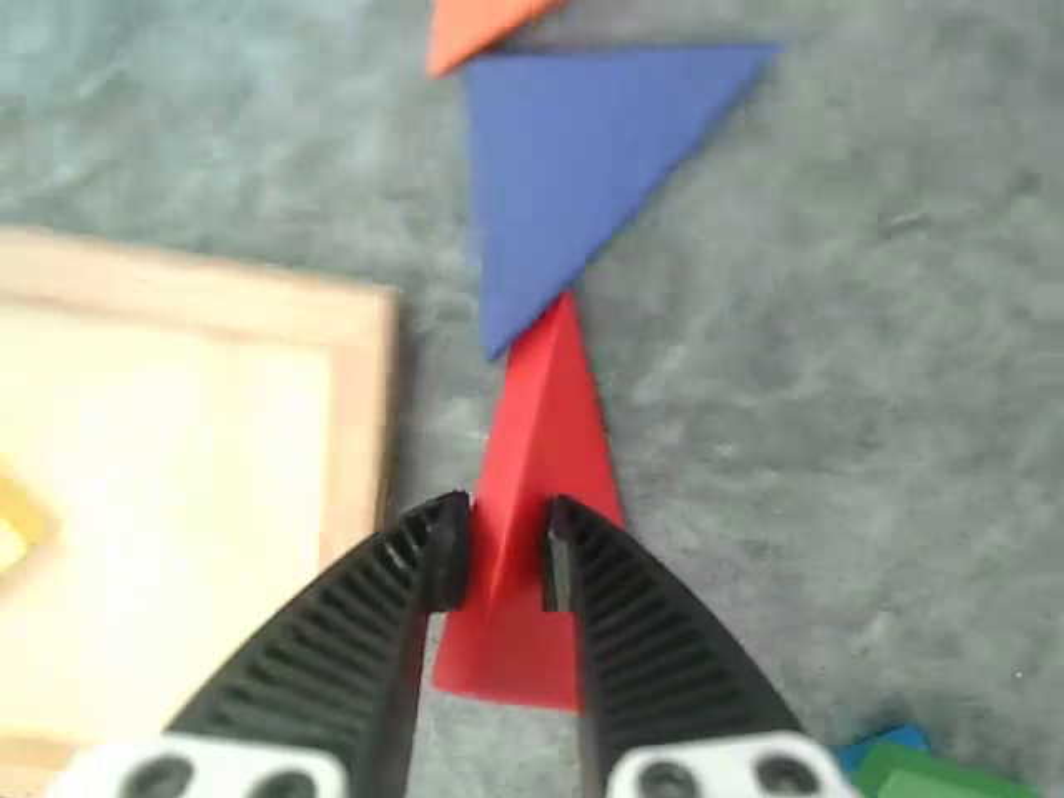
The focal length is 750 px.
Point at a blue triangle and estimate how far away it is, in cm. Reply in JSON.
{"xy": [574, 150], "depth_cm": 11.9}
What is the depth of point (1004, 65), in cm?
11.8
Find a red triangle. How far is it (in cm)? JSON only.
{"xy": [529, 433], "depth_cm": 12.0}
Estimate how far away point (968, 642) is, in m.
0.151
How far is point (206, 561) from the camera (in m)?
0.146
